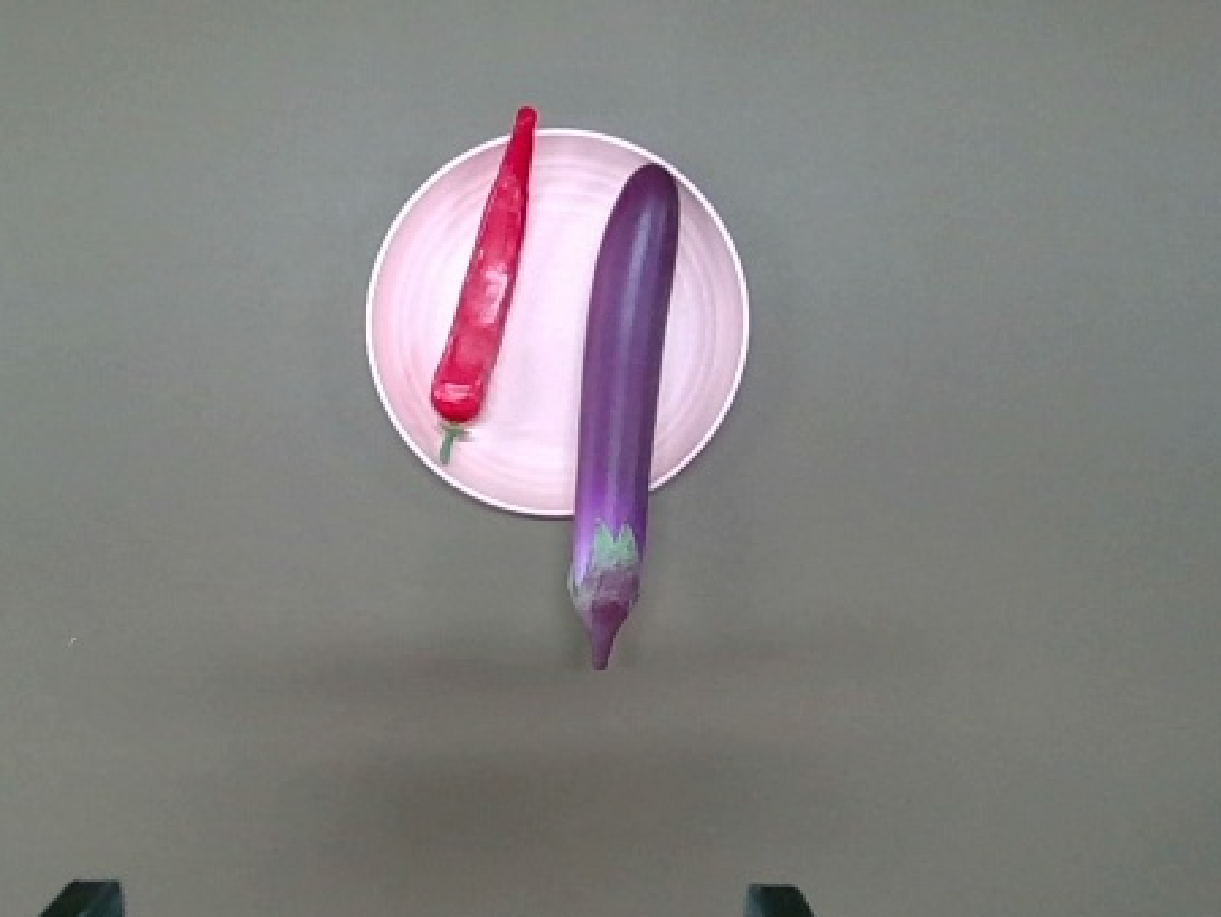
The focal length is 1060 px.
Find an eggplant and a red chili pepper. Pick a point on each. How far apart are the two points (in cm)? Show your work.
Eggplant: pixel (638, 248), depth ≈ 50.7 cm
Red chili pepper: pixel (481, 316), depth ≈ 54.3 cm
Difference across the image ≈ 8.1 cm
Depth difference = 54.3 - 50.7 = 3.6 cm
Total distance = √(difference across the image² + depth difference²) = √(8.1² + 3.6²) = 8.9 cm
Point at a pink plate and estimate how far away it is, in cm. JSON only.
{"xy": [511, 459], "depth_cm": 56.8}
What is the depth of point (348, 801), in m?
0.595
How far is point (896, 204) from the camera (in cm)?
55.3
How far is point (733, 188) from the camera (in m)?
0.556
